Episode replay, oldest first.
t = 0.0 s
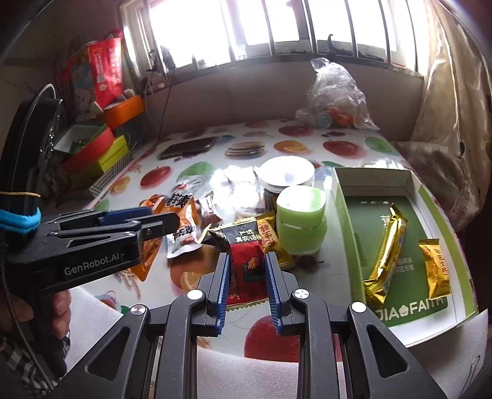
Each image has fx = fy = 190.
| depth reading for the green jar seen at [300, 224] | 17 cm |
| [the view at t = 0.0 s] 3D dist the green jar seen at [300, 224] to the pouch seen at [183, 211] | 11 cm |
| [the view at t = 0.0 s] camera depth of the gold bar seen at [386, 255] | 15 cm |
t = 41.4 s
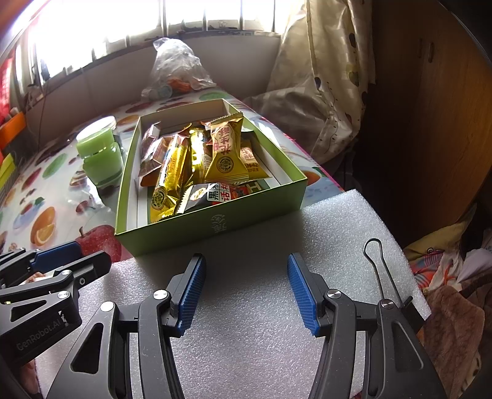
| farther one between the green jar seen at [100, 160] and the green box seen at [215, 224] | the green jar |
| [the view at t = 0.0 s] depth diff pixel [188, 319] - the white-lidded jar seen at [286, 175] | -15 cm |
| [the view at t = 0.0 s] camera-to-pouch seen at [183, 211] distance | 17 cm |
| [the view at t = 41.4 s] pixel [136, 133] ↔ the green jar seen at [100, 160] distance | 7 cm |
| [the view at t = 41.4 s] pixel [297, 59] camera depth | 53 cm |
